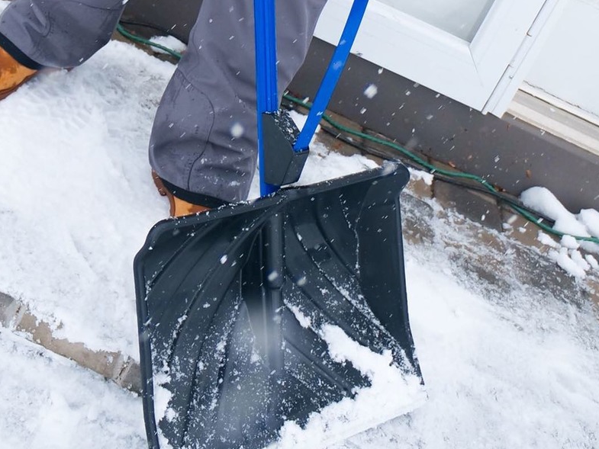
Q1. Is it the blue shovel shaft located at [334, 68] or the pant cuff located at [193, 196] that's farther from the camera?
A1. the pant cuff

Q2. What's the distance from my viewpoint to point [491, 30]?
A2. 7.7 ft

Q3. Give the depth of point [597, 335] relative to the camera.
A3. 7.3 ft

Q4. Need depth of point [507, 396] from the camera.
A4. 6.6 ft

